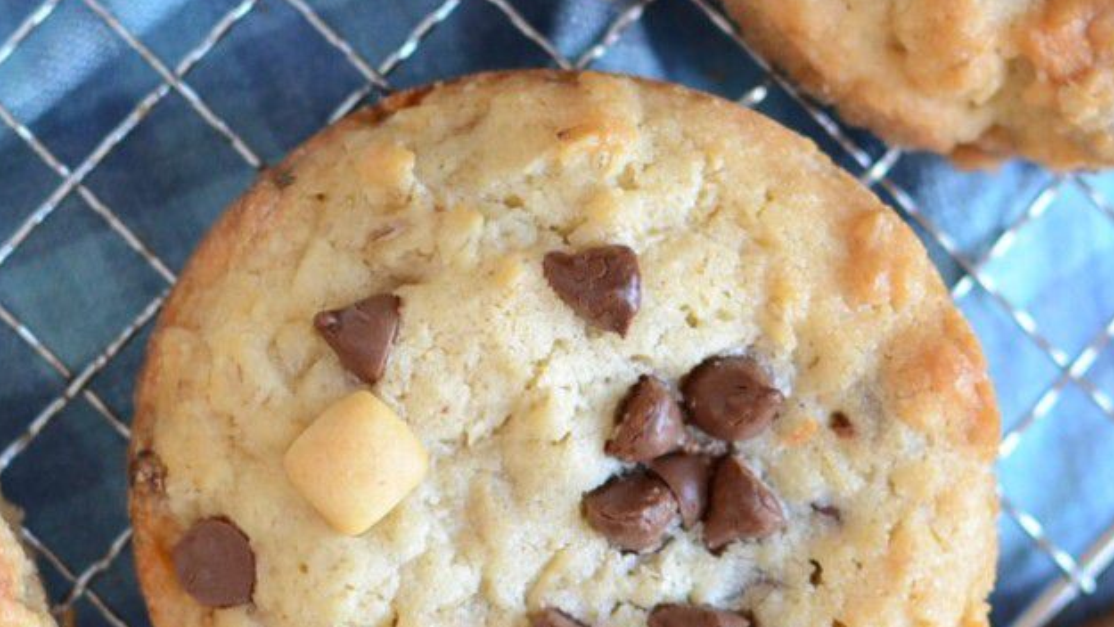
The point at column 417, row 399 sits 16 inches from the camera.
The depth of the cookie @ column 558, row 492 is 16 inches.
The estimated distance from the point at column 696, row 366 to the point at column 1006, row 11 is 2 inches.
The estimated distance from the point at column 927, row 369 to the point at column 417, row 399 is 2 inches.
